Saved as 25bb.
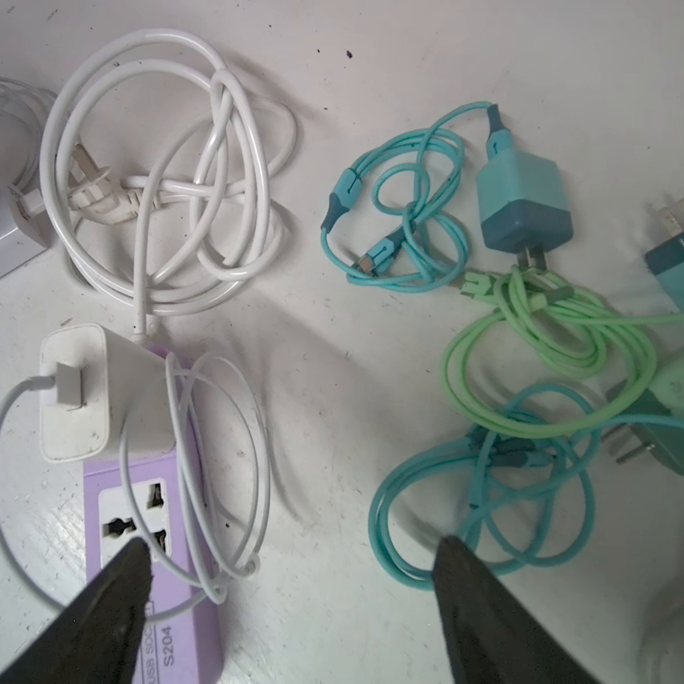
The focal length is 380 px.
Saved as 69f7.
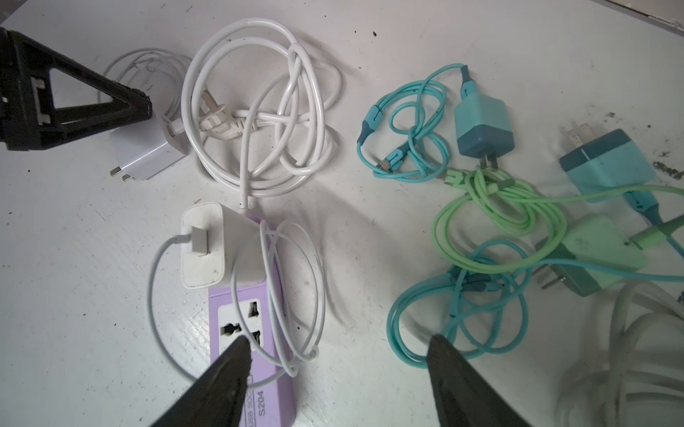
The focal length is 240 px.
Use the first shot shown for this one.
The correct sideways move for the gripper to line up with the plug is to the right.
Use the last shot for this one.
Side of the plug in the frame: right.
